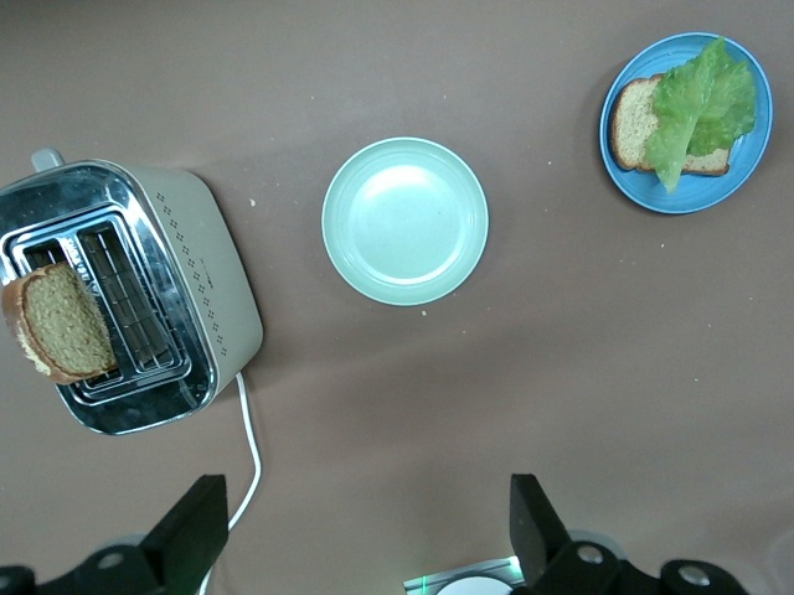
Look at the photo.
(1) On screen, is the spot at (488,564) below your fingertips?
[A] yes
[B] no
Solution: A
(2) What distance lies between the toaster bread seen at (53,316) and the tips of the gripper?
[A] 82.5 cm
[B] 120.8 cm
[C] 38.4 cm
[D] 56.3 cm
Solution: C
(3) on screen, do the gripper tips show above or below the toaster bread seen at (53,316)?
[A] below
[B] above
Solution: A
